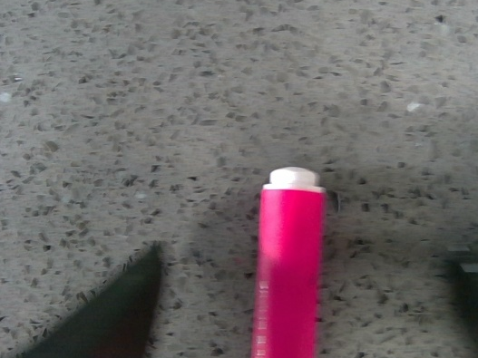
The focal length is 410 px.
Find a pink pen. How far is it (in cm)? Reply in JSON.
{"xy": [293, 195], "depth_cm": 9.4}
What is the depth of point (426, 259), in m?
0.104
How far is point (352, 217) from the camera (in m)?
0.108
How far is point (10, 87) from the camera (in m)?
0.124
